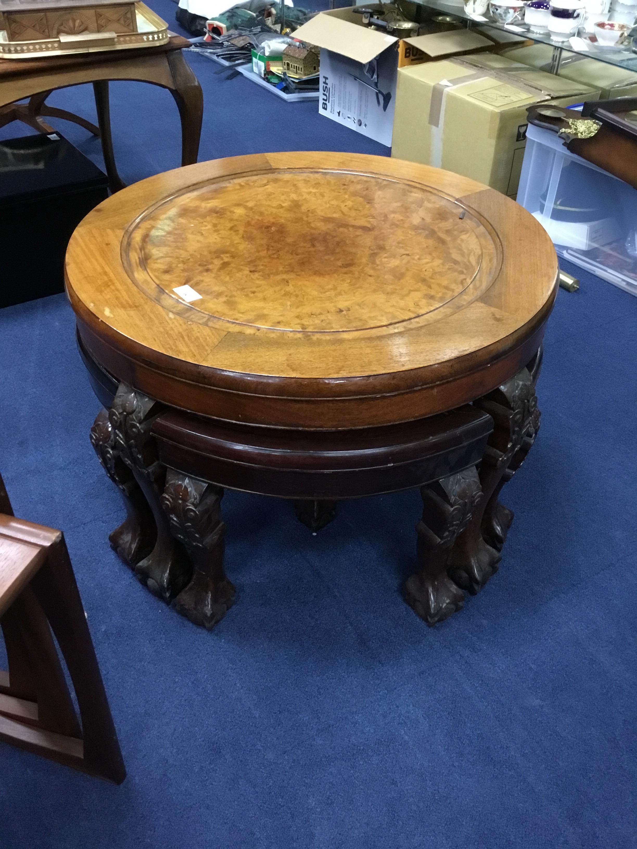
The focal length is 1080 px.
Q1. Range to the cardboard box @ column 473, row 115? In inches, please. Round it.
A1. 97 inches

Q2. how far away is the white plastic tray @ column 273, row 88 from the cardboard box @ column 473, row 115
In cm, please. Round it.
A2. 112 centimetres

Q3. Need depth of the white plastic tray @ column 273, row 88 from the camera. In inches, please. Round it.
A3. 134 inches

